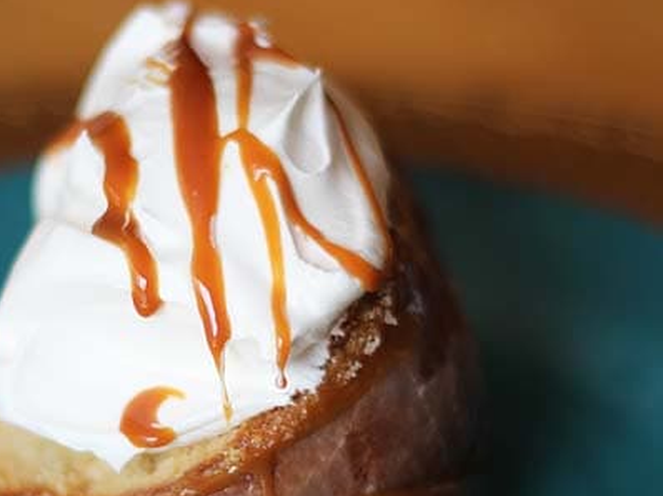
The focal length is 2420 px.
Find the distance between the white frosting swirl and the camera. In cm, please.
=> It's roughly 39.9 cm from the lens.
The dessert — depth? In cm, please.
=> I'd say 38.4 cm.
distance camera the spot at [522, 337]
In cm, please.
=> It's about 49.5 cm away.
What's the z-distance of the spot at [112, 455] from the camera? In cm, please.
=> Approximately 39.9 cm.
Estimate the camera's range to the spot at [360, 317]. In cm, please.
=> 40.1 cm, roughly.
The spot at [200, 340] — depth? In cm, please.
=> 38.8 cm, roughly.
